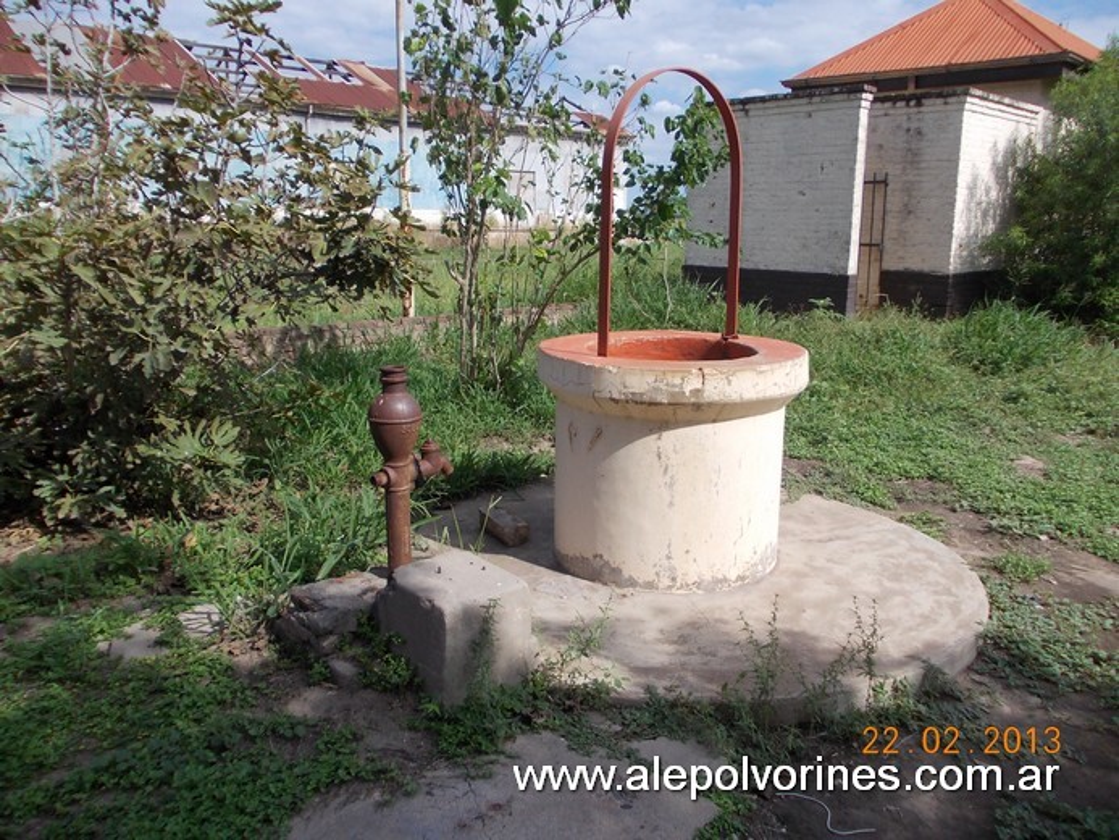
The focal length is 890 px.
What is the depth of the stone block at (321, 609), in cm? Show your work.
Edge pixels: (270, 631), (385, 579)
Physical size ≈ 43.6 cm
Size in the image = √((385 - 270)² + (631 - 579)²) = 126 px
Distance from the camera = focal length × physical size / size in the image = 890 × 43.6 / 126 = 308.0 cm
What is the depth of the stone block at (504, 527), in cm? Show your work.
Edge pixels: (479, 513), (528, 540)
Physical size ≈ 25.5 cm
Size in the image = √((528 - 479)² + (540 - 513)²) = 56 px
Distance from the camera = focal length × physical size / size in the image = 890 × 25.5 / 56 = 405.3 cm
